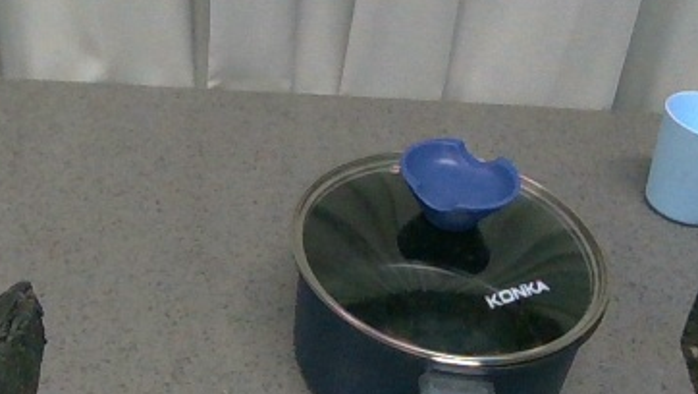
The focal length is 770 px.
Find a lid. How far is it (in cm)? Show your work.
Position in the image: (508, 292)
Opposite edges: (293, 236), (607, 292)
Span in pixels = √((607 - 293)² + (292 - 236)²) = 319 px
Actual span ≈ 16.7 cm
Distance = focal length × actual span / span in pixels = 770 × 16.7 / 319 = 40.3 cm
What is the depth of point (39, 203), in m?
0.57
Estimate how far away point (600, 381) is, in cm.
46.1
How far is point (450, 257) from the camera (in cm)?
42.5
